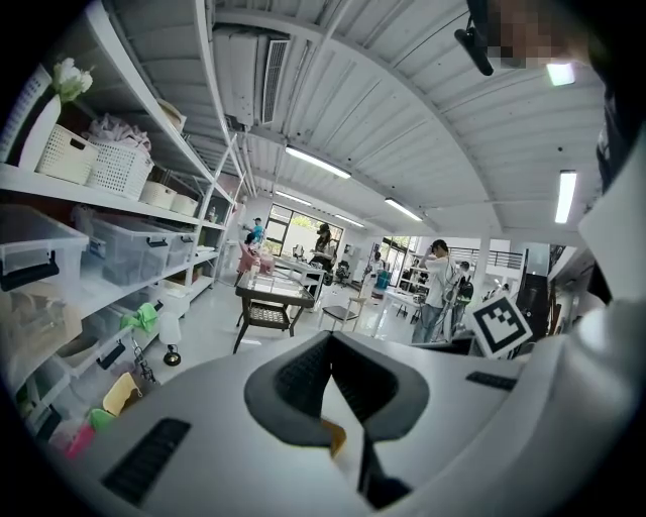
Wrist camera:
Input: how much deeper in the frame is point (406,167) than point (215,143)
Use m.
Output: About 1.04 m
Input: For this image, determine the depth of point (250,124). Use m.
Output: About 1.67 m
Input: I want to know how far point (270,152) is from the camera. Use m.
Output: About 2.85 m
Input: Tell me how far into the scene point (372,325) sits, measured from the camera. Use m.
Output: About 2.69 m
